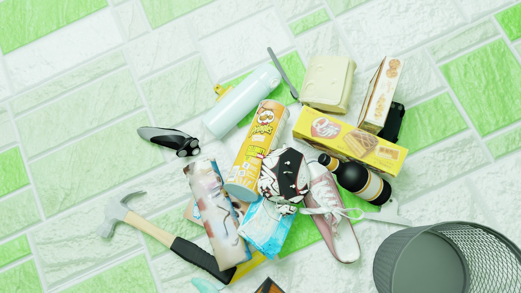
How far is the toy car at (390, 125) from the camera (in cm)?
83.5
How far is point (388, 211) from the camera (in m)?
0.790
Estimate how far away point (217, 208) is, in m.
0.739
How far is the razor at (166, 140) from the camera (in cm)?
87.2
